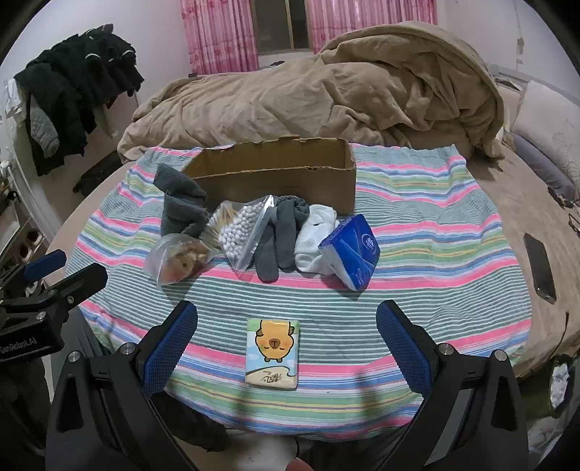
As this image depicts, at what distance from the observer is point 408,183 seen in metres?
0.358

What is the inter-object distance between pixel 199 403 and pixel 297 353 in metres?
0.116

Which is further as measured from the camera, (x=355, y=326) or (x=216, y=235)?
(x=216, y=235)

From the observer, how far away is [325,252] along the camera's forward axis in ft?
0.670

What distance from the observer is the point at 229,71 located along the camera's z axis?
7.166 feet

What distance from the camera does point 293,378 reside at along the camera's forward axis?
16.7cm

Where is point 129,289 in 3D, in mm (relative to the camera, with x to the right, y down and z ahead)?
(-205, 67, 235)

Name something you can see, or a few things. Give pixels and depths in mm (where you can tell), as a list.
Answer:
- clear snack bag (177, 258)
- small cartoon tissue pack (273, 353): 176 mm
- blue tissue pack (353, 249): 208 mm
- brown duvet (327, 98): 422 mm
- striped cloth (417, 232): 255 mm
- phone (540, 268)

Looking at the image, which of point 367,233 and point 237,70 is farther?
point 237,70

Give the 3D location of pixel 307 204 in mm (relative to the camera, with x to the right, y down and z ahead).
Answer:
(25, -40, 267)

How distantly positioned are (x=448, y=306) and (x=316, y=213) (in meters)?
0.195

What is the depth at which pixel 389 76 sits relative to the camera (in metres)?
0.369

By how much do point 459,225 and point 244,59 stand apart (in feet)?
9.501

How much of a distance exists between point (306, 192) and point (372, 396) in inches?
9.30

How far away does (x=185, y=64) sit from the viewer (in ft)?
6.744

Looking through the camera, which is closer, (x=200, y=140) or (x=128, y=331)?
(x=128, y=331)

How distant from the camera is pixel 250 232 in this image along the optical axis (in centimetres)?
23.4

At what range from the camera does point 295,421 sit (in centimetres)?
15.2
